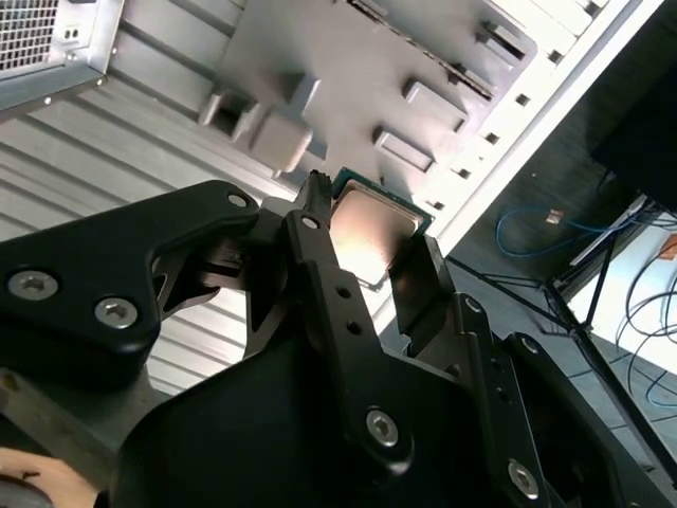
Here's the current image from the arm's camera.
- farther target (the cpu seen at (373, 228), the plate seen at (349, 62)): The plate.
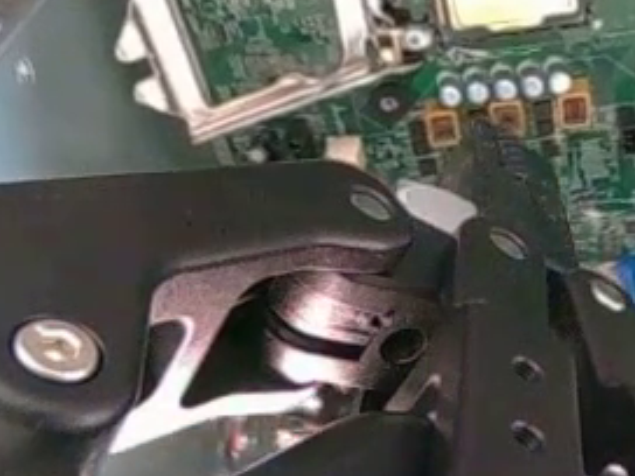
- farther target (the surface at (447, 57), the surface at (594, 365)): The surface at (447, 57).
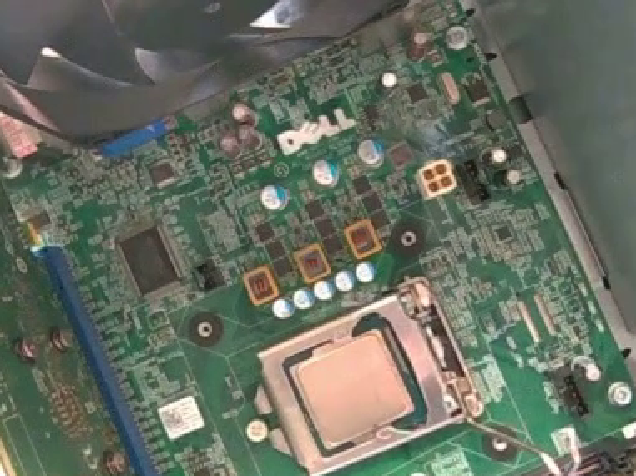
- farther target (the green motherboard seen at (499, 238), the surface at (169, 40)): The green motherboard seen at (499, 238).
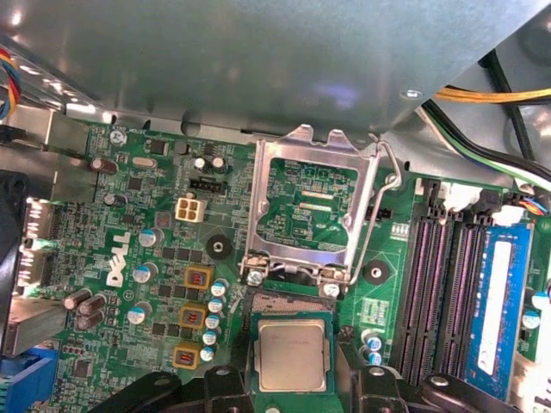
- farther target (the grey metal panel seen at (258, 61), the surface at (173, 169)): The surface at (173, 169).
